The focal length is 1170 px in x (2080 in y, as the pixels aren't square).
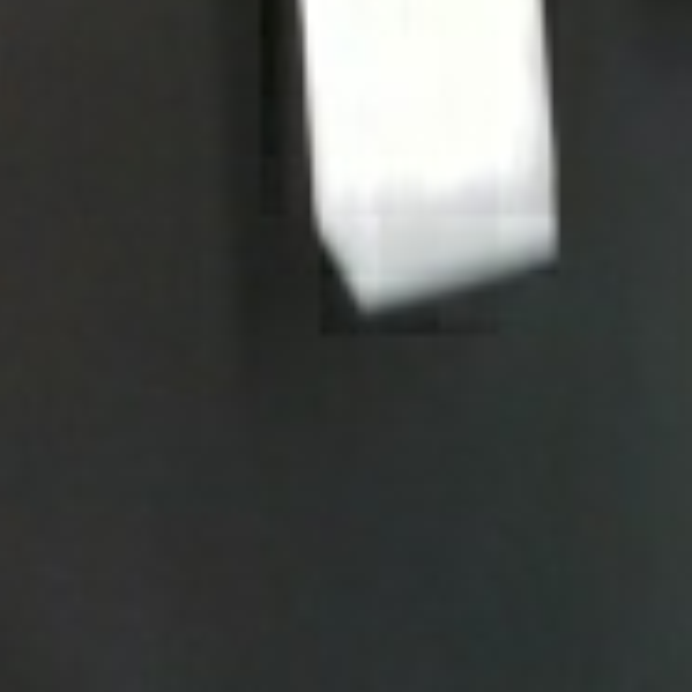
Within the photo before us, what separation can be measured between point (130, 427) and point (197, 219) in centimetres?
2.0

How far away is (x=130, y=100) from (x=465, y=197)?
2.45 inches

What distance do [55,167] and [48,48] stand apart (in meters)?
0.011

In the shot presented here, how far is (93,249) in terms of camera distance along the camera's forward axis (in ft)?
0.617

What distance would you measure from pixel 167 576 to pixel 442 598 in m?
0.042

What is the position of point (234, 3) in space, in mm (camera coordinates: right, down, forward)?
(-17, -29, 187)

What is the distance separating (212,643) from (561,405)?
0.184 ft

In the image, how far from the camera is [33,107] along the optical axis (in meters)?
0.192

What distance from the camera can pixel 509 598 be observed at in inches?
6.76

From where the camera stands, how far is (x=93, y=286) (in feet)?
0.615

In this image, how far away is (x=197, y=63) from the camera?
0.187m

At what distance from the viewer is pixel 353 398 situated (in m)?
0.179

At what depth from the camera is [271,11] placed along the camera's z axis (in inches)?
7.32

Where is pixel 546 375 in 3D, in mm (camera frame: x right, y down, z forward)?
(30, 2, 174)

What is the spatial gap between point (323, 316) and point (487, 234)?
0.097ft

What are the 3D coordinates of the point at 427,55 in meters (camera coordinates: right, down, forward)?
(0.010, -0.020, 0.149)

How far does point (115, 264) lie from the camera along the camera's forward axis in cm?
18.7

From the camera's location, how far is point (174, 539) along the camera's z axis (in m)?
0.182
